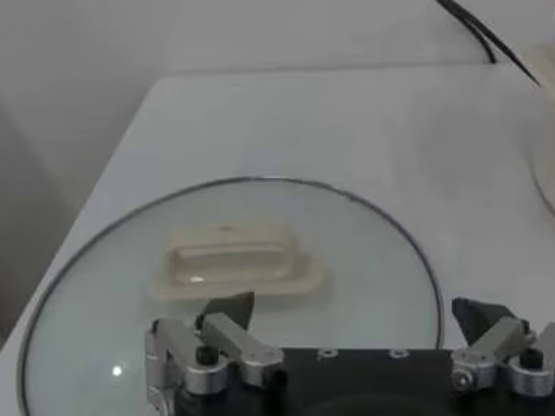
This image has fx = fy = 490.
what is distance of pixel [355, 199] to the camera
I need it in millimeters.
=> 439
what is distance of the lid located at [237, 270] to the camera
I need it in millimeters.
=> 335
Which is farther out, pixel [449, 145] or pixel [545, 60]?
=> pixel [449, 145]
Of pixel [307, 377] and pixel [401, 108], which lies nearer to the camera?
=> pixel [307, 377]
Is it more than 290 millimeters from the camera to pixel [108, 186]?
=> Yes
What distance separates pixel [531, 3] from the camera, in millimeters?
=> 580
